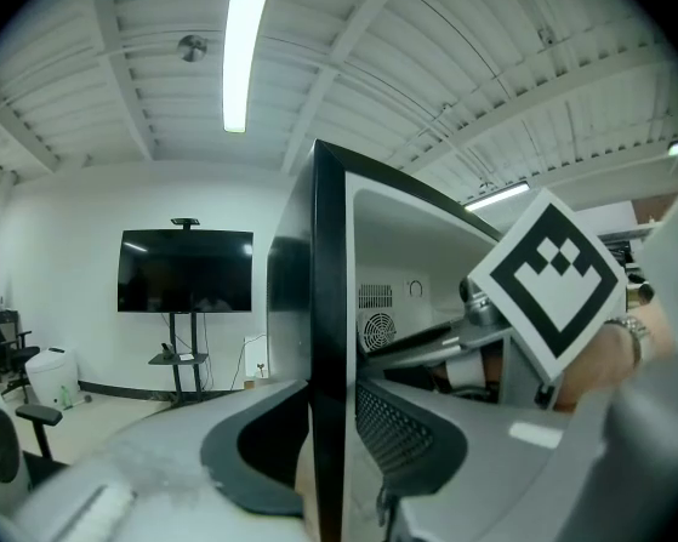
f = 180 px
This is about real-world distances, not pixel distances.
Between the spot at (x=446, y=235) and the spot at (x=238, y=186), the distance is 2.44 m.
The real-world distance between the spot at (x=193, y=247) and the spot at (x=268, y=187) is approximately 1.24 m.
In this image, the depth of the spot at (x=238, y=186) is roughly 1.98 m.
